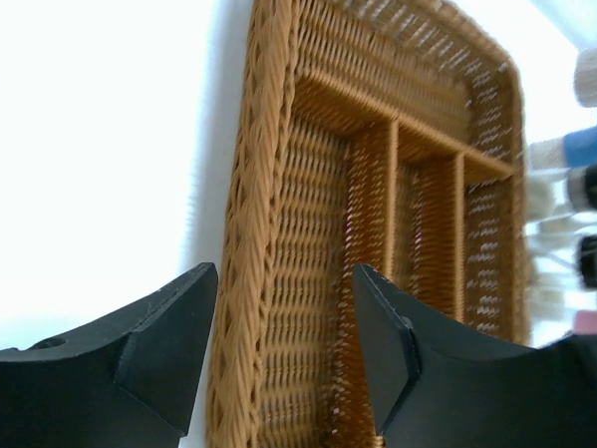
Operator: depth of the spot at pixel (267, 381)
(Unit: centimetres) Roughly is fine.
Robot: The depth is 27 cm.
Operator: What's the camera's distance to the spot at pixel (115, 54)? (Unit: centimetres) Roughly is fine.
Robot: About 24 cm from the camera.
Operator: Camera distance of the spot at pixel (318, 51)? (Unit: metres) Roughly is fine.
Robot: Close to 0.32 m.
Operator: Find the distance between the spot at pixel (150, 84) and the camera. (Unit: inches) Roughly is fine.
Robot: Maybe 10 in.
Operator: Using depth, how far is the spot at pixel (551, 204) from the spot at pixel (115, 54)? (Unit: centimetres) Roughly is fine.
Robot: That's roughly 45 cm.
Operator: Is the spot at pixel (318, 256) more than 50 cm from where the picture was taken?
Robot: no
